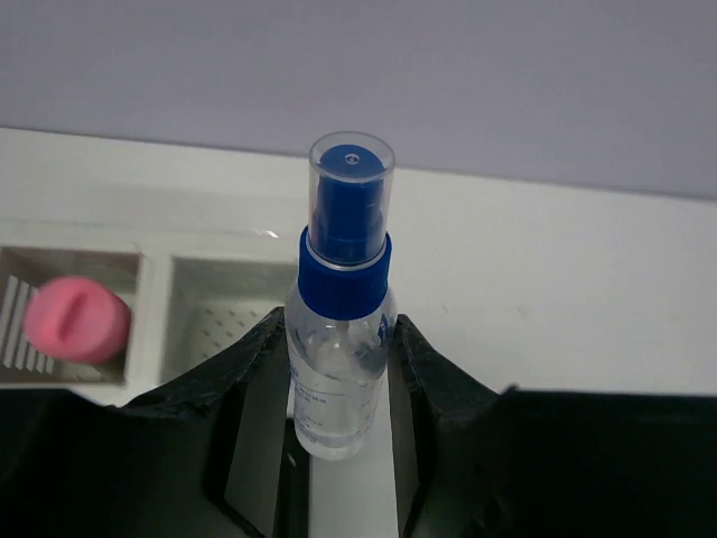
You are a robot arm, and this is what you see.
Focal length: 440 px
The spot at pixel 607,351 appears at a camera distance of 17.5 in.
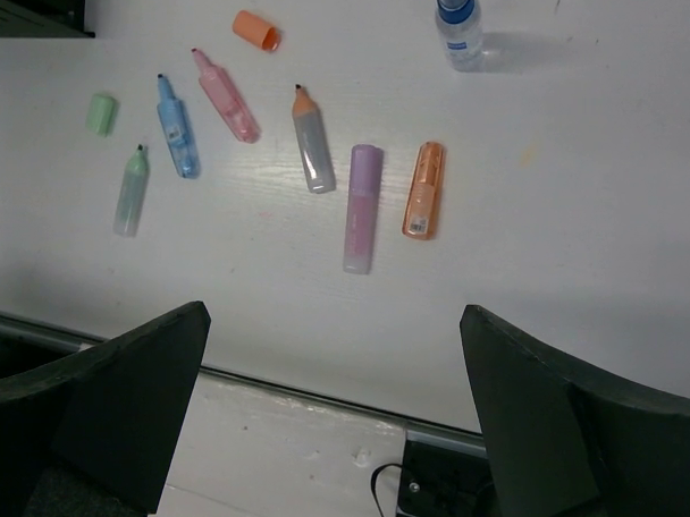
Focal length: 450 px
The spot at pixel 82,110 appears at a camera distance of 20.2 in.
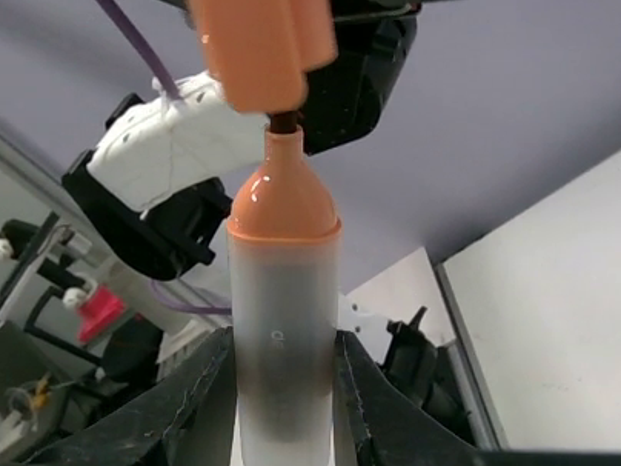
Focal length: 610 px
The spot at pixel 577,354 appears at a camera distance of 23.6 in.
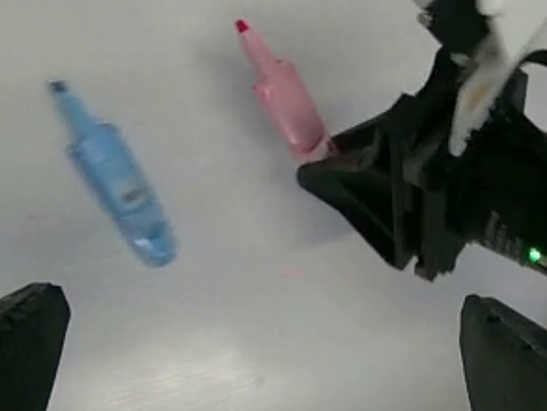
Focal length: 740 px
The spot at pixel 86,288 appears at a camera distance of 15.5 in.
